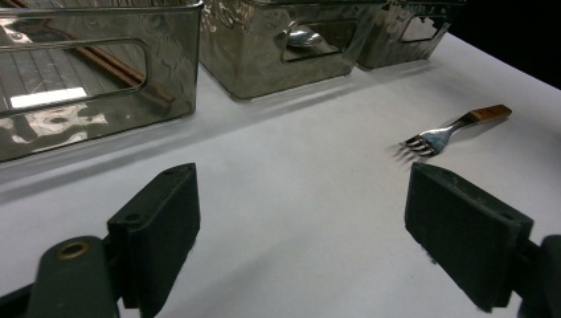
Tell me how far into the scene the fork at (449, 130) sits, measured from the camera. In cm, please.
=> 25.6
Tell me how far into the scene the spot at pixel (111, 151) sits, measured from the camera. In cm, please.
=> 16.9
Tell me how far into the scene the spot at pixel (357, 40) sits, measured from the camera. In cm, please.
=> 27.0
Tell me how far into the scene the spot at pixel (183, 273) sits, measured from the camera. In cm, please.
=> 13.2
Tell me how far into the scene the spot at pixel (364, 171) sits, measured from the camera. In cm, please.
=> 21.0
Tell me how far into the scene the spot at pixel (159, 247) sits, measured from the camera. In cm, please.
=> 6.7
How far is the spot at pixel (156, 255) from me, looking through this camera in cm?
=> 6.5
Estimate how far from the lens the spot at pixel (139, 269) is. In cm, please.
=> 6.2
